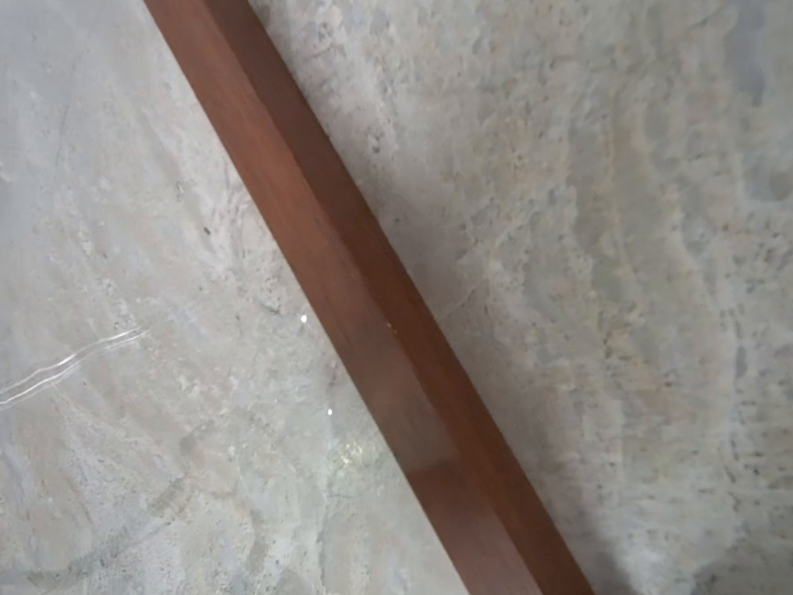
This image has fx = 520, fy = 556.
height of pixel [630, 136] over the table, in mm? 0 mm
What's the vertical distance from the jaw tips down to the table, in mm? 23 mm
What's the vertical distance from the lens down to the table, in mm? 96 mm
